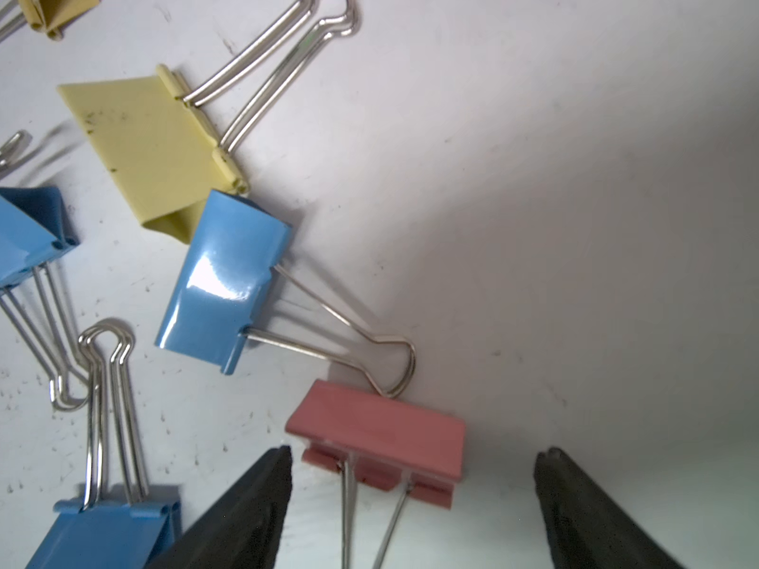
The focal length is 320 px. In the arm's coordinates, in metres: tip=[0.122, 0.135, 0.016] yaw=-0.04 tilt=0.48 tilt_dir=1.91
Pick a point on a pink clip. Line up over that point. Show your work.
Pink clip: at (378, 433)
Going straight down, the gripper lands at: (413, 463)
Offset right in the image ≈ -0.009 m
Offset up in the image ≈ 0.010 m
Image right, in the arm's axes = (cos(yaw), sin(yaw)) = (cos(-0.04), sin(-0.04)) = (0.999, -0.040)
Image up, in the arm's axes = (-sin(yaw), cos(yaw)) = (0.040, 0.999)
Move = offset right × image right + offset up × image up = -0.009 × (0.999, -0.040) + 0.010 × (0.040, 0.999) = (-0.009, 0.010) m
New position = tip + move = (0.122, 0.135) + (-0.009, 0.010) = (0.113, 0.145) m
Distance to move = √((-0.009)² + 0.010²) = 0.013 m
Lined up to begin with (within 0.02 m)? 0.013 < 0.02, so yes
